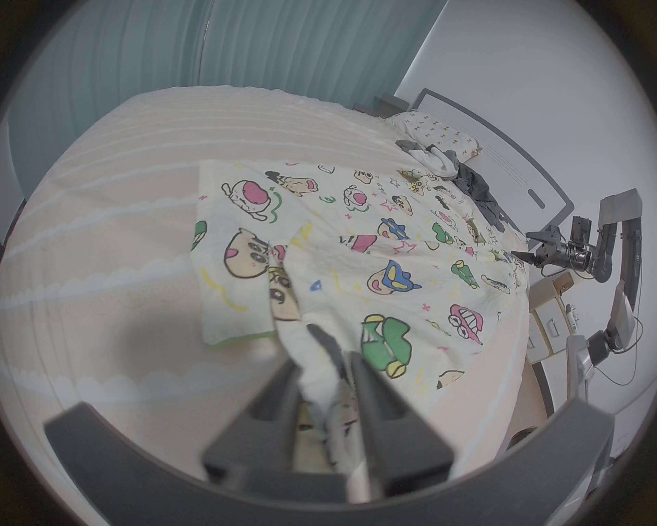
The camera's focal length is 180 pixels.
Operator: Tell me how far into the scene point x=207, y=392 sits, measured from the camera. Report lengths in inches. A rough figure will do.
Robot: 3 inches
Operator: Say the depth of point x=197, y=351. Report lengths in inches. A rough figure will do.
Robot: 3 inches
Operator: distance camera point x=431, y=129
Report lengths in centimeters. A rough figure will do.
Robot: 99 centimeters
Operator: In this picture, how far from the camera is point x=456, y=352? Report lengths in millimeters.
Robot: 117 millimeters
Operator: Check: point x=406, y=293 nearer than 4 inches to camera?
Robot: no
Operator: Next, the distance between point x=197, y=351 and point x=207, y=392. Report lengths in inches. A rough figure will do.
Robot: 1 inch
